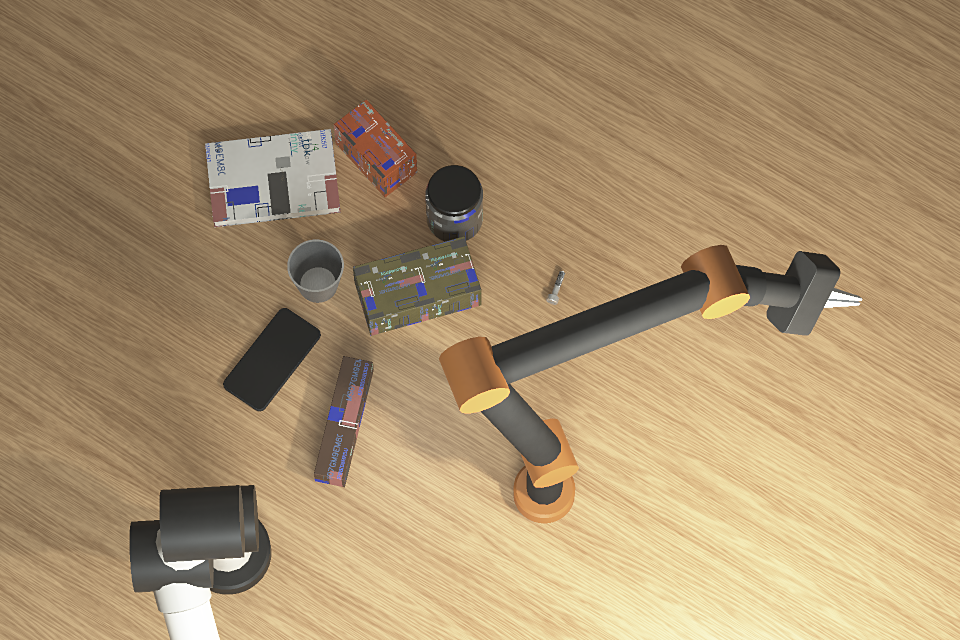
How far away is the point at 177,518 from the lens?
4003mm

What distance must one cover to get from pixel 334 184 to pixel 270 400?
365 mm

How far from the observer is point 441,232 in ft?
15.435

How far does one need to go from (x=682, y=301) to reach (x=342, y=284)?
31.06 inches

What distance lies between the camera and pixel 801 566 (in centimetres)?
455.0

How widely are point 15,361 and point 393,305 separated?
0.589 meters

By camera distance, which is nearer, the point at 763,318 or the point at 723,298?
the point at 723,298

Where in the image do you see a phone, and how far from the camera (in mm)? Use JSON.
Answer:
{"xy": [272, 359], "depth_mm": 4661}

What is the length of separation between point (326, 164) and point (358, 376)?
364 mm

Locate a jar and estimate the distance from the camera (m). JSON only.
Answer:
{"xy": [454, 203], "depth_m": 4.637}

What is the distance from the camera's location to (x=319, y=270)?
15.479 ft

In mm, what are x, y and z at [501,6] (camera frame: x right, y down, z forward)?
(35, -504, 4886)

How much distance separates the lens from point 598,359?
4669 mm

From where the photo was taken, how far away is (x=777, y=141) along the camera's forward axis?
188.99 inches

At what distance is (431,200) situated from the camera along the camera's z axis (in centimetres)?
463.9

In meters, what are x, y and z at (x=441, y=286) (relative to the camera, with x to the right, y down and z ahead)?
(-0.059, -0.051, 4.642)

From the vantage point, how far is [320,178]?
475.6 cm

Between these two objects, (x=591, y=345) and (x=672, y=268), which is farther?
(x=672, y=268)
